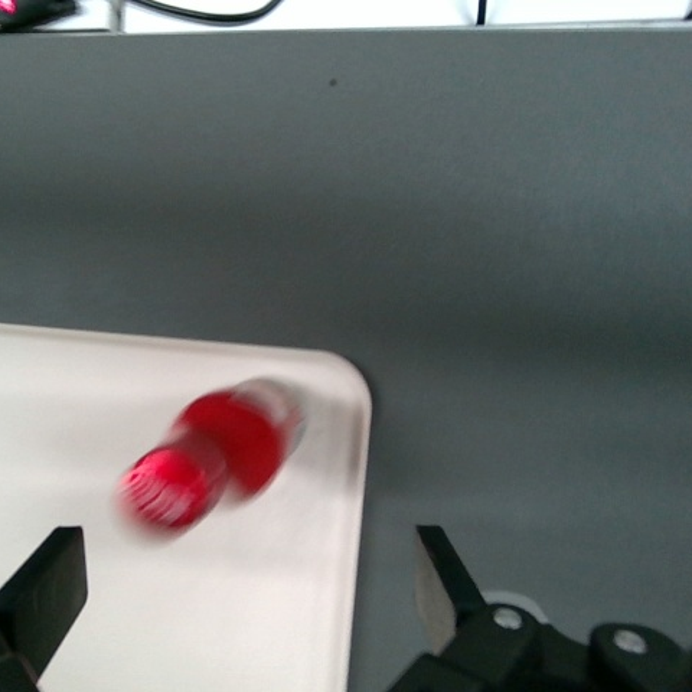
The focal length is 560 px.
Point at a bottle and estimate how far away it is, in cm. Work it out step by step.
Position in the image: (234, 436)
Opposite edges: (177, 418), (258, 492)
Apparent size = sqrt((258 - 177)**2 + (492 - 418)**2) = 110 px
Real size ~ 5.2 cm
Distance from the camera = focal length * real size / apparent size = 560 * 5.2 / 110 = 26.5 cm
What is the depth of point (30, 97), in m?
0.368
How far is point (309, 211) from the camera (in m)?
0.348
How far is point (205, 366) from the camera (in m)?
0.359
